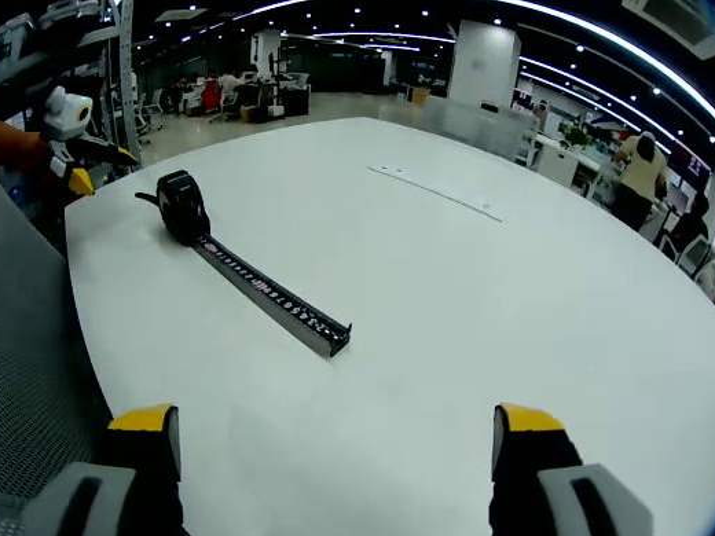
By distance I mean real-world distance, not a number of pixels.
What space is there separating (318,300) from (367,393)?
108 mm

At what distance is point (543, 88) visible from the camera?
4565mm

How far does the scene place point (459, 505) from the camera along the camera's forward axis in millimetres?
141

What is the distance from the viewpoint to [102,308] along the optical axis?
0.738 feet

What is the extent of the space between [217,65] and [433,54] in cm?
471.4

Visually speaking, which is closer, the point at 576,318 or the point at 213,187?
the point at 576,318

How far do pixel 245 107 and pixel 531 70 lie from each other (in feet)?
19.707

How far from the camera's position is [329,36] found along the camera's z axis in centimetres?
504.3

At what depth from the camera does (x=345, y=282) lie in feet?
1.009

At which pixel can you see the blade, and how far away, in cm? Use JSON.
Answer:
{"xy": [277, 298], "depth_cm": 26.1}

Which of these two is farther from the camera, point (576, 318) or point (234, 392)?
point (576, 318)

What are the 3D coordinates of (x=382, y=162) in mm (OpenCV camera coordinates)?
(61, -245, 645)

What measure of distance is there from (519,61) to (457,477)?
6.925m

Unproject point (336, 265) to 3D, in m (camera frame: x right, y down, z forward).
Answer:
(-0.024, -0.002, 0.327)

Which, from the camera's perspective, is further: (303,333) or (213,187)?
(213,187)

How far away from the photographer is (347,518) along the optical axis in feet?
0.432

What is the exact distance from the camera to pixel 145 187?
1.532 ft

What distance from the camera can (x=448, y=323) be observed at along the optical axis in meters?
0.276
